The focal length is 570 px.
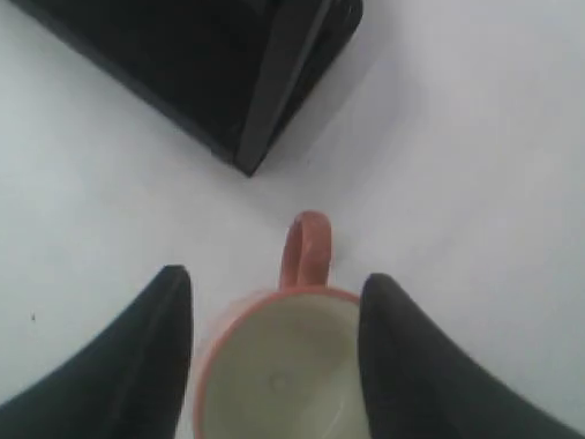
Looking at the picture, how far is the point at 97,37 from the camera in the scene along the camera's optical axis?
0.943ft

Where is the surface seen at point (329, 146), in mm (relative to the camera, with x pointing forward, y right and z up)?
(304, 20, 39)

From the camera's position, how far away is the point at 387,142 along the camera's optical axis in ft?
1.009

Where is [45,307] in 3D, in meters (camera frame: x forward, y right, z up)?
(0.274, -0.118, -0.042)

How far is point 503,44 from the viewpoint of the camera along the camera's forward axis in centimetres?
32.5

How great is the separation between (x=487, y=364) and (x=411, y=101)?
142mm

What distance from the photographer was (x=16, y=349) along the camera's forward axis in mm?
269

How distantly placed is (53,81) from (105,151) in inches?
1.87

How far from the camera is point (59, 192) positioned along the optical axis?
0.284 metres

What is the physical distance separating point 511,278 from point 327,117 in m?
0.129

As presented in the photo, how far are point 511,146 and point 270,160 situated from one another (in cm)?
13.4

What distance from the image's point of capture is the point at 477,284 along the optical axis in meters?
0.300

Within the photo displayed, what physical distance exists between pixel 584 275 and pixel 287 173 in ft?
0.542

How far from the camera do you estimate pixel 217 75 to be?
289 millimetres

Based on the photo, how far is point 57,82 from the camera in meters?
0.294

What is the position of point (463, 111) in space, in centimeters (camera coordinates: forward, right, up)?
(31.6, 9.5, 6.0)

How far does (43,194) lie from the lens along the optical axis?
0.928 feet

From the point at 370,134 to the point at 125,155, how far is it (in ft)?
0.428
